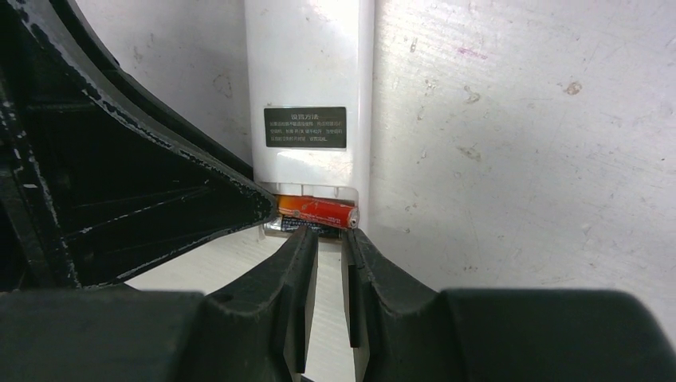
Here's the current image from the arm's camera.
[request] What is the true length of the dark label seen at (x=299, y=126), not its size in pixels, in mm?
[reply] around 36 millimetres
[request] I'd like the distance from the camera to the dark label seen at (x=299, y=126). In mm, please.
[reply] around 149 millimetres
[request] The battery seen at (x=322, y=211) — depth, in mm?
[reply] around 152 millimetres
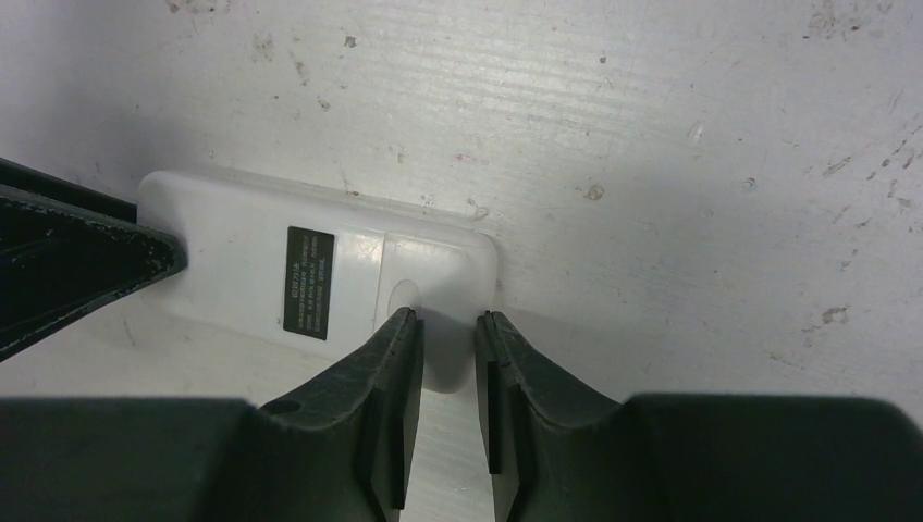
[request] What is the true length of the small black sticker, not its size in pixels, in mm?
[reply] around 36 millimetres
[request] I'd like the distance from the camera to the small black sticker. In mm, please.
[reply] around 155 millimetres
